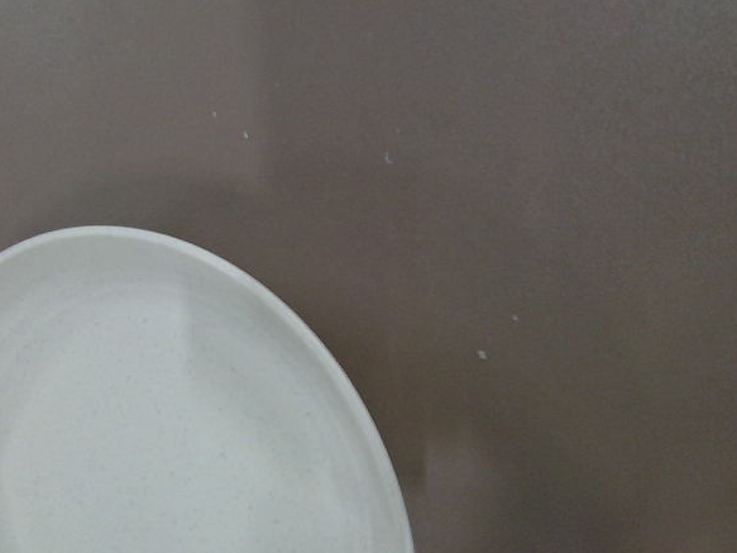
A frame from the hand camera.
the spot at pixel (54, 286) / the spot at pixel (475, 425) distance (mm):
147
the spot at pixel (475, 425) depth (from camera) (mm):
185
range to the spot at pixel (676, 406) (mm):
169
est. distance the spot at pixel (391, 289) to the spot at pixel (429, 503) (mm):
71
